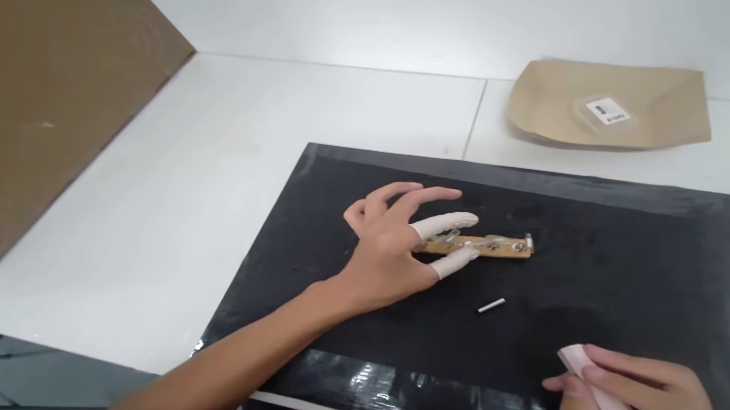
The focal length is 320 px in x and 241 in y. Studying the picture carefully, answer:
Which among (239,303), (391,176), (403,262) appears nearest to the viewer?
(403,262)

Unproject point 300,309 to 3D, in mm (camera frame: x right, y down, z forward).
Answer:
(-48, 105, 241)

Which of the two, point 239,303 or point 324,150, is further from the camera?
point 324,150

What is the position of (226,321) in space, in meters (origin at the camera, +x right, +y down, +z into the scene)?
(-0.125, 0.142, 0.301)

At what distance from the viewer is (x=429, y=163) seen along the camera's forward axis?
350 millimetres

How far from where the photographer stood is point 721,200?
0.26 meters

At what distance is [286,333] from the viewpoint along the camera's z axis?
9.19 inches

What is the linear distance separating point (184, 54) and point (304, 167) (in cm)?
29.6

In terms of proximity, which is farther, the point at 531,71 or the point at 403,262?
the point at 531,71

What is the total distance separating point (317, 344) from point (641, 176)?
38.0 centimetres

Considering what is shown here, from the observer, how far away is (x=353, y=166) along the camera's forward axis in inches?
14.37

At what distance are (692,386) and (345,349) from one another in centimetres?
23.8

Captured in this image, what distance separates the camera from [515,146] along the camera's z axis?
1.110 feet

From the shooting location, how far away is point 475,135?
35.8 centimetres

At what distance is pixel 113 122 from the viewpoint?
44.8cm

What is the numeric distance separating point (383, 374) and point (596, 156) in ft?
1.14

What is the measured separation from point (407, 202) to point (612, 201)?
211 mm

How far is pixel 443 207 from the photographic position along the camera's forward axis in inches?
12.26

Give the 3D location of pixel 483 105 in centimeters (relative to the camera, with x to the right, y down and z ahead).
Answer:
(14.1, -15.5, 37.5)

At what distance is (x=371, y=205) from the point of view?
26.6cm

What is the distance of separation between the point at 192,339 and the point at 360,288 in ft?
0.59

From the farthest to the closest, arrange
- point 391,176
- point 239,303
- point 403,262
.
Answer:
point 391,176, point 239,303, point 403,262
